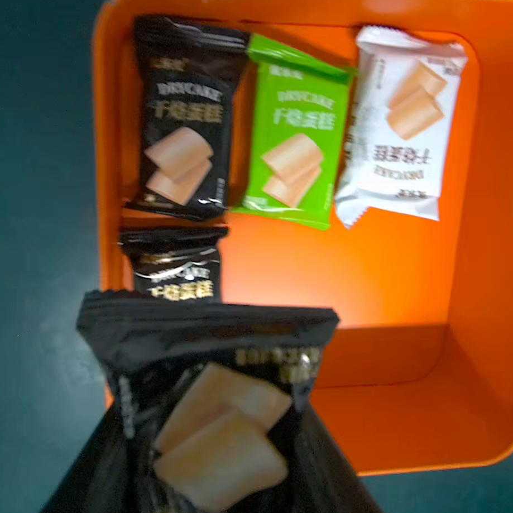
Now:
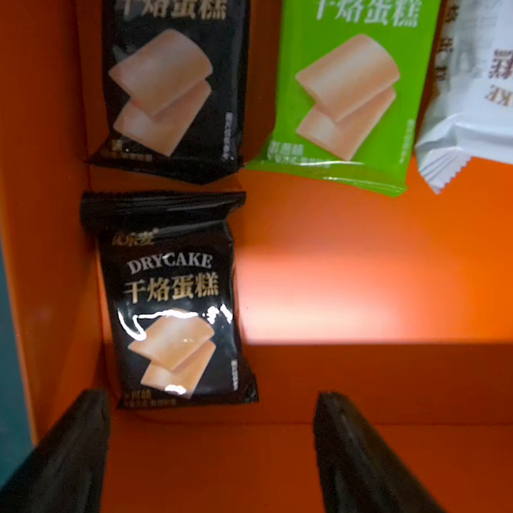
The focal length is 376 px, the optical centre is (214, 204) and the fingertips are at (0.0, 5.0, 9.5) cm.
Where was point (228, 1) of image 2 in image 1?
[222, 112]
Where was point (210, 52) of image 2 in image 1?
[210, 142]
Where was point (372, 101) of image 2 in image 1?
[307, 172]
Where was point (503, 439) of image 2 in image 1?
[398, 392]
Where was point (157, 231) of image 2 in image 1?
[172, 253]
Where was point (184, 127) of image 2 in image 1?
[194, 187]
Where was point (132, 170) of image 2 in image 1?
[154, 213]
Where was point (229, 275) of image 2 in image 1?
[218, 282]
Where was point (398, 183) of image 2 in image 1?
[325, 222]
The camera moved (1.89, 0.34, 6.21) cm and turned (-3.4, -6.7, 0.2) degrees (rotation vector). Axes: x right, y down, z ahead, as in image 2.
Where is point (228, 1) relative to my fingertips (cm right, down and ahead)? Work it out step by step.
Match in image 1: (222, 112)
Lens distortion: small
With the camera's turn undone = (222, 112) rotated by (3.4, 6.7, -0.2) degrees = (266, 87)
Disparity in y = 87 − 1 = 86 px
Pixels from centre = 87 − 204 = -117 px
Depth = (focal length × move down − pixels from centre × move ahead) ÷ disparity = (376 × 0.34 − (-117) × 6.21) ÷ 86 = (127.84 − (-726.57)) ÷ 86 = 854.41 ÷ 86 = 9.9 cm
Right of the camera ≈ 0.4 cm
Down from the camera ≈ -5.0 cm
Offset = (right, down, depth) − fingertips = (0.4, -5.0, 9.9) − (0.0, 5.0, 9.5) = (0.4, -10.0, 0.4) cm
Would the fingertips close on that exact spot? no
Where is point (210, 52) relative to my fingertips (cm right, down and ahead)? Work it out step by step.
Match in image 1: (210, 142)
Lens distortion: small
With the camera's turn undone = (210, 142) rotated by (3.4, 6.7, -0.2) degrees = (254, 118)
Disparity in y = 118 − 52 = 66 px
Pixels from centre = 118 − 204 = -86 px
Depth = (focal length × move down − pixels from centre × move ahead) ÷ disparity = (376 × 0.34 − (-86) × 6.21) ÷ 66 = (127.84 − (-534.06)) ÷ 66 = 661.9 ÷ 66 = 10.0 cm
Right of the camera ≈ -0.1 cm
Down from the camera ≈ -3.8 cm
Offset = (right, down, depth) − fingertips = (-0.1, -3.8, 10.0) − (0.0, 5.0, 9.5) = (-0.1, -8.8, 0.5) cm
Would the fingertips close on that exact spot? no
